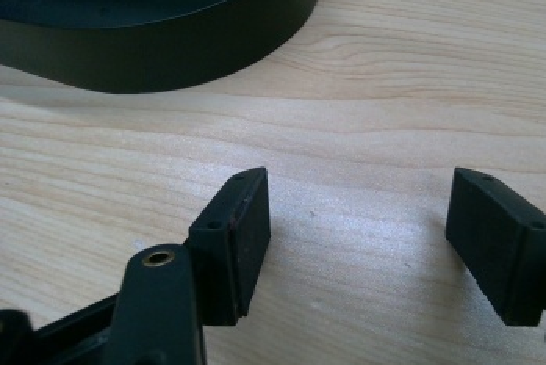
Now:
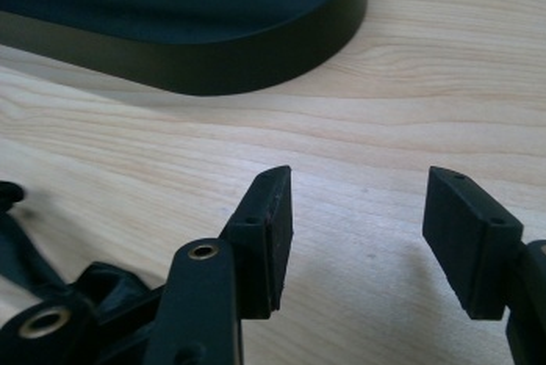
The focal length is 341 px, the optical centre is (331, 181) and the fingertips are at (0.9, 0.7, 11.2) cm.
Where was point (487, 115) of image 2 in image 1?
[454, 121]
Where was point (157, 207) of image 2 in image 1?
[49, 241]
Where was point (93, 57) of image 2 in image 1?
out of view
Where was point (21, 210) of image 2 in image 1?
out of view
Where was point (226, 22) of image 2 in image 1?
[151, 2]
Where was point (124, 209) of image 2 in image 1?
[2, 244]
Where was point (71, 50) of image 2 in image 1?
out of view
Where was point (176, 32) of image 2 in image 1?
[87, 11]
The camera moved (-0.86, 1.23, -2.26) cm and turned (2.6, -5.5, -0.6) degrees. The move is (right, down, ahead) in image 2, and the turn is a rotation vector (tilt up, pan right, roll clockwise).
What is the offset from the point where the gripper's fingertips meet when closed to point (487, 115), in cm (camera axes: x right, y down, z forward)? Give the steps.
In image 1: (454, 121)
Lens distortion: small
Corrected for the turn = (454, 121) rotated by (-2.6, 5.5, 0.6) degrees = (492, 136)
Disparity in y = 136 - 115 = 21 px
Pixels from centre = 136 - 181 = -45 px
Depth = (focal length * move down - pixels from centre * move ahead) / disparity = (341 * 1.23 - (-45) * (-2.26)) / 21 = (419.43 - 101.7) / 21 = 317.73 / 21 = 15.1 cm
Right of the camera = (x - centre x) * depth / focal length = (487 - 331) * 15.1 / 341 = 6.9 cm
Down from the camera = (y - centre y) * depth / focal length = (115 - 181) * 15.1 / 341 = -2.9 cm
Offset = (right, down, depth) - fingertips = (6.9, -2.9, 15.1) - (0.9, 0.7, 11.2) = (6.0, -3.6, 3.9) cm
Is that point where the fingertips would close? no
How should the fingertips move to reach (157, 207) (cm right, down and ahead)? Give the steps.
In image 1: (49, 241)
Lens distortion: small
Corrected for the turn = (49, 241) rotated by (-2.6, 5.5, 0.6) degrees = (98, 250)
Disparity in x = 98 - 157 = -59 px
Pixels from centre = 98 - 331 = -233 px
Depth = (focal length * move right - pixels from centre * move ahead) / disparity = (341 * (-0.86) - (-233) * (-2.26)) / (-59) = (-293.26 - 526.58) / (-59) = -819.84 / (-59) = 13.9 cm
Right of the camera = (x - centre x) * depth / focal length = (157 - 331) * 13.9 / 341 = -7.1 cm
Down from the camera = (y - centre y) * depth / focal length = (207 - 181) * 13.9 / 341 = 1.1 cm
Offset = (right, down, depth) - fingertips = (-7.1, 1.1, 13.9) - (0.9, 0.7, 11.2) = (-8.0, 0.4, 2.7) cm
Is that point where the fingertips would close? no
